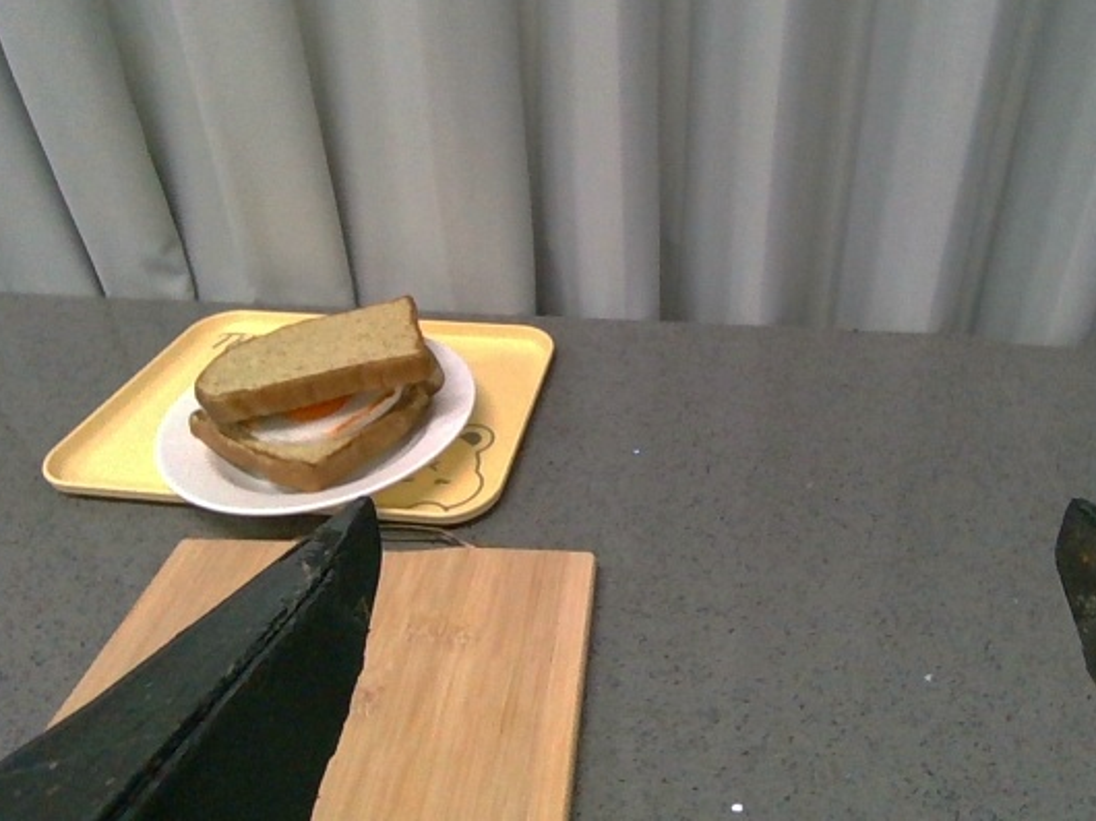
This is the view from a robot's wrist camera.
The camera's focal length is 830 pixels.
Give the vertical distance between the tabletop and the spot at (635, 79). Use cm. 21.2 cm
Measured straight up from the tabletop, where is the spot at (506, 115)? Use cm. 18.1 cm
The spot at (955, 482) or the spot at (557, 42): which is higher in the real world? The spot at (557, 42)
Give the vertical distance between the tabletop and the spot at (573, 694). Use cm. 1.5 cm
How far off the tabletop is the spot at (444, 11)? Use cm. 26.4 cm
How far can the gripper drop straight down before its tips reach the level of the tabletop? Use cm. 28.2 cm
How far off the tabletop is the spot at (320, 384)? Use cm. 7.7 cm
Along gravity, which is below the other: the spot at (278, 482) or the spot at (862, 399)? The spot at (862, 399)
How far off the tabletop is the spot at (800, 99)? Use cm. 19.5 cm
